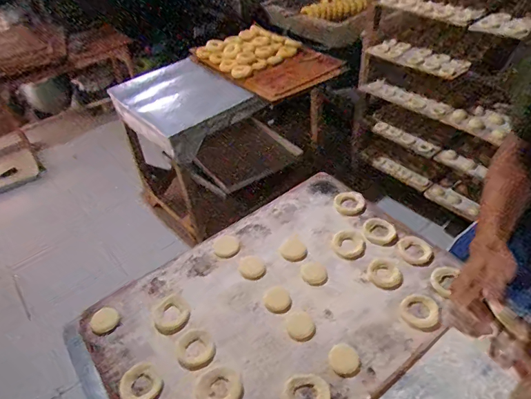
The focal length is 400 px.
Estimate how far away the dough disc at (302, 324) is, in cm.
65.8
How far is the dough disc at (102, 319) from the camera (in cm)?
70.0
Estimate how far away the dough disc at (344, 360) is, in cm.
61.5
